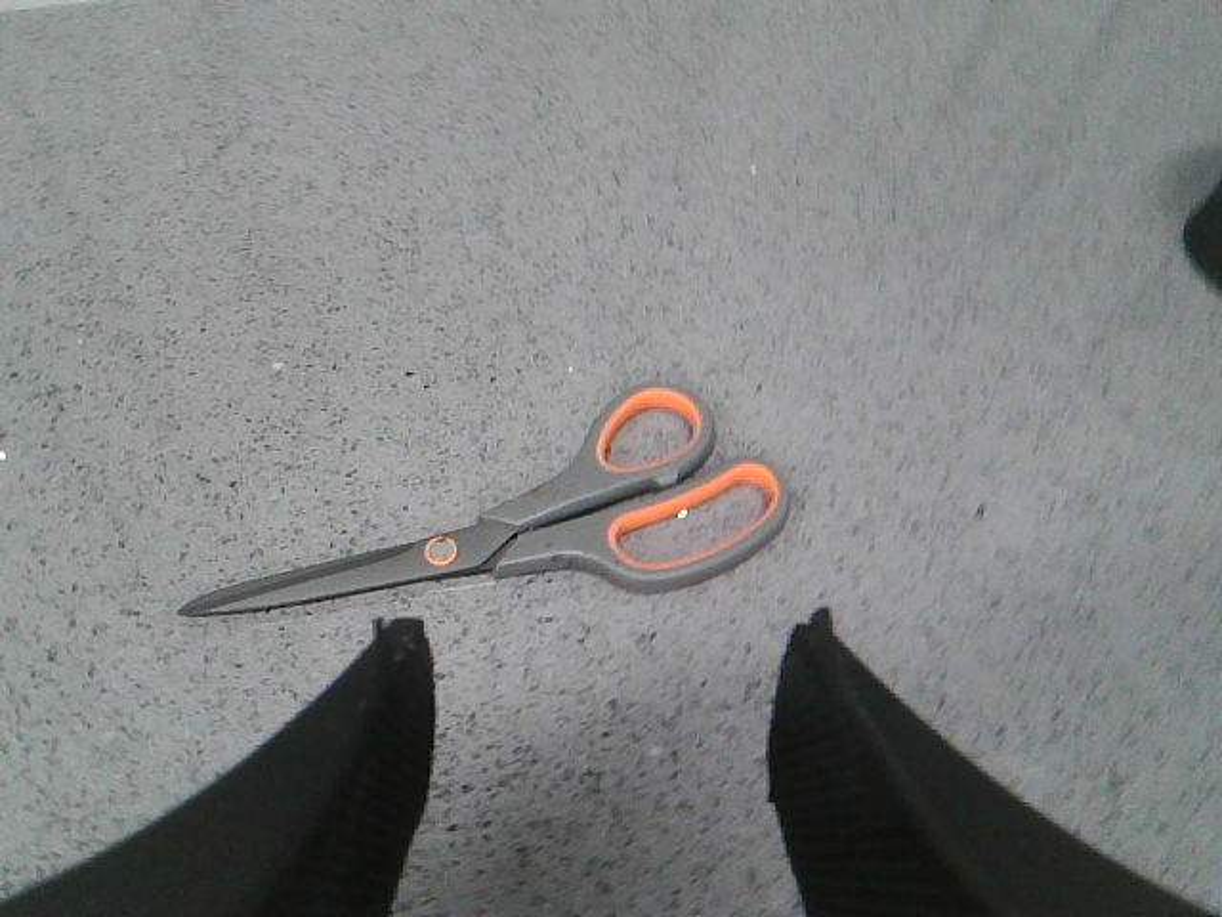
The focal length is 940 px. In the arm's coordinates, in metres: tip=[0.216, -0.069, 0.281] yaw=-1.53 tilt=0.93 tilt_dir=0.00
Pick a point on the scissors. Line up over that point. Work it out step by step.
Scissors: at (569, 524)
Spot straight below the gripper: (549, 879)
Error right in the image ≈ 0.001 m
Error up in the image ≈ 0.106 m
Image right, in the arm's axes = (cos(yaw), sin(yaw)) = (cos(-1.53), sin(-1.53)) = (0.041, -0.999)
Image up, in the arm's axes = (-sin(yaw), cos(yaw)) = (0.999, 0.041)
Move = error right × image right + error up × image up = 0.001 × (0.041, -0.999) + 0.106 × (0.999, 0.041) = (0.106, 0.003) m
New position = tip + move = (0.216, -0.069) + (0.106, 0.003) = (0.322, -0.066) m
Length of the move = √(0.106² + 0.003²) = 0.106 m
Lined up already (within 0.02 m)? 0.106 ≥ 0.02, so no
